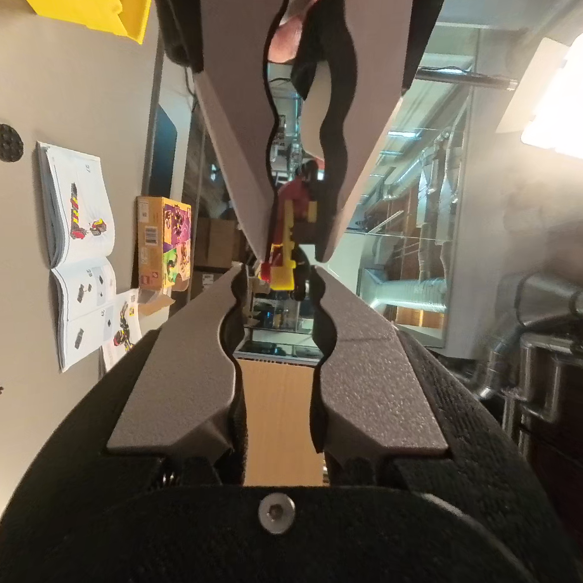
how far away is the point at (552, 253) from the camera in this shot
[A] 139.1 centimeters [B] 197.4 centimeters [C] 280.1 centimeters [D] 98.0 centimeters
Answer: C
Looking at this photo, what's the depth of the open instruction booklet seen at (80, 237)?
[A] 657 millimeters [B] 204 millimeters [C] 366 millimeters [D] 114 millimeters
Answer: C
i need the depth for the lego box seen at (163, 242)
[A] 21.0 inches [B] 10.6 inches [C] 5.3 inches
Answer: A
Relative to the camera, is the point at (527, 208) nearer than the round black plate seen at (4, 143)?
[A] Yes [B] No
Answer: B
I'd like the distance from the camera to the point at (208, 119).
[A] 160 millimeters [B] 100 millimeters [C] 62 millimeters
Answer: B
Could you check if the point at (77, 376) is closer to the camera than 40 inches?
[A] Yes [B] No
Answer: A
